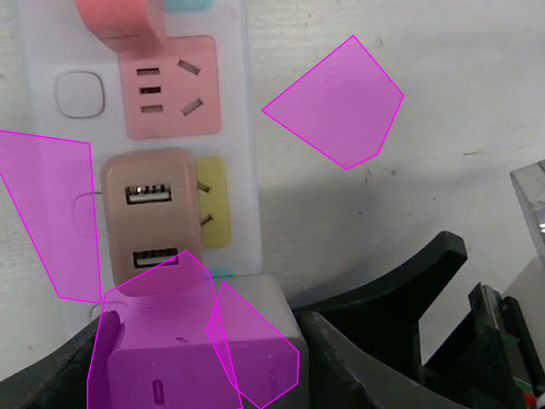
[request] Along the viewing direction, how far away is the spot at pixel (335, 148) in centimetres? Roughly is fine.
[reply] 25 centimeters.
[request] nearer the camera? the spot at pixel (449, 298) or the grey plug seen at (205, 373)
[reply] The grey plug seen at (205, 373).
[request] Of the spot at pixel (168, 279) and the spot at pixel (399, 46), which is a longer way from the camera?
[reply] The spot at pixel (399, 46).
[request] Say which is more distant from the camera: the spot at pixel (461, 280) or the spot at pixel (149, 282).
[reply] The spot at pixel (461, 280).
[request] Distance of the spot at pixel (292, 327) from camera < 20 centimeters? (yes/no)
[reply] Yes.
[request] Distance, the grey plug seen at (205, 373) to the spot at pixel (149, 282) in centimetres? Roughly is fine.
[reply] 3 centimeters.
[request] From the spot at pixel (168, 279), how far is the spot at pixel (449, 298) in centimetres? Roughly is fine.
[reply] 21 centimeters.
